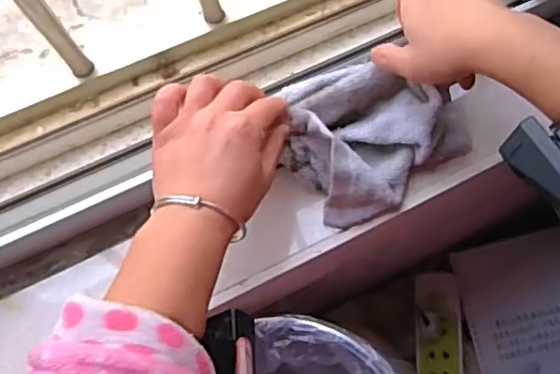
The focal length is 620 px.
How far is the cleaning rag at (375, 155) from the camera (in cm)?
51.7
